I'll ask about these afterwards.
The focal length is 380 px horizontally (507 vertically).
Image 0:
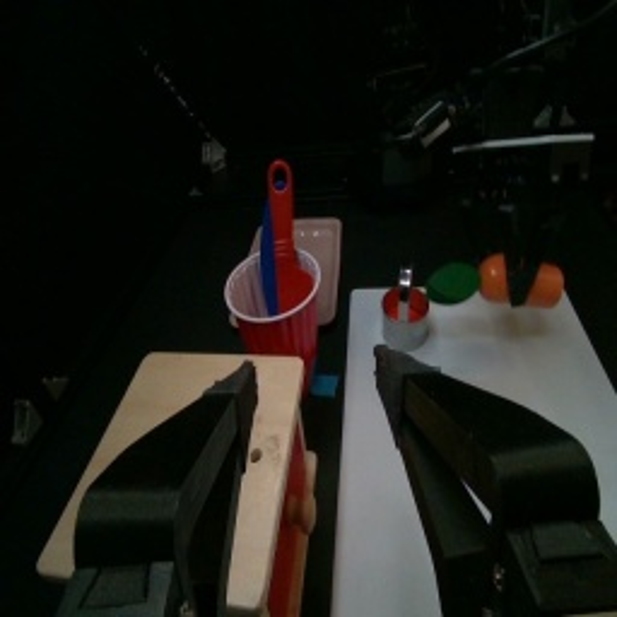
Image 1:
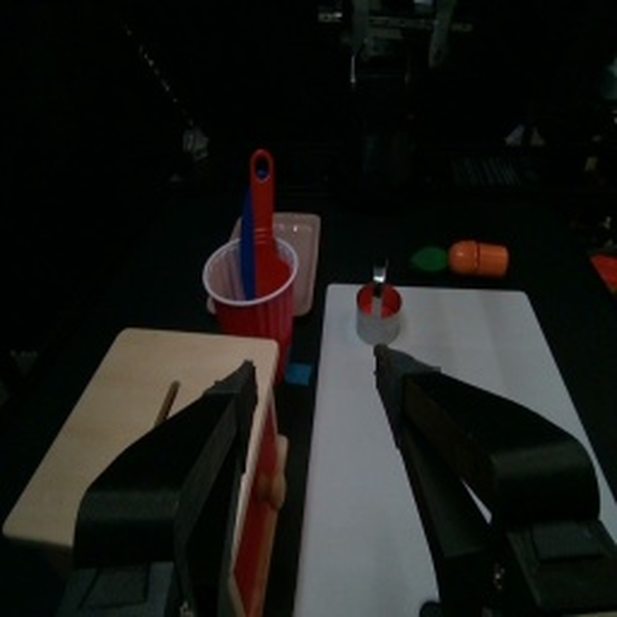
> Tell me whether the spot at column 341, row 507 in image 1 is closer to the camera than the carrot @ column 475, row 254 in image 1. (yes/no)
Yes
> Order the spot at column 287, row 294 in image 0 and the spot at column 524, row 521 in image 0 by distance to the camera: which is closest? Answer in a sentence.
For the spot at column 287, row 294 in image 0 versus the spot at column 524, row 521 in image 0, closer to the camera is the spot at column 524, row 521 in image 0.
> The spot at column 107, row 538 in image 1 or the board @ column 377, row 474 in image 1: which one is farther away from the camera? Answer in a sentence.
From the camera's viewpoint, the farther of the spot at column 107, row 538 in image 1 and the board @ column 377, row 474 in image 1 is the board @ column 377, row 474 in image 1.
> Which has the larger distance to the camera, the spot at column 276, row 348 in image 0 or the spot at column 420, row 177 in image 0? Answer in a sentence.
Out of the spot at column 276, row 348 in image 0 and the spot at column 420, row 177 in image 0, the one further from the camera is the spot at column 420, row 177 in image 0.
